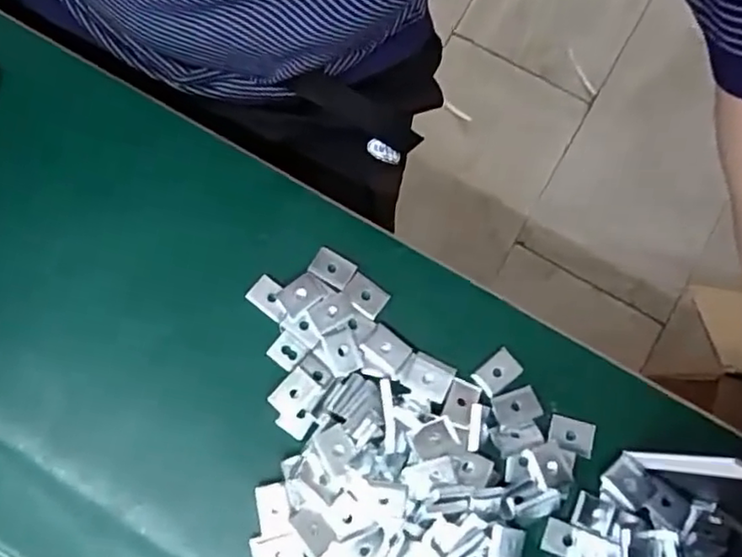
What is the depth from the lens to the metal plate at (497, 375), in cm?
41.6
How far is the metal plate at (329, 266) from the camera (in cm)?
43.0
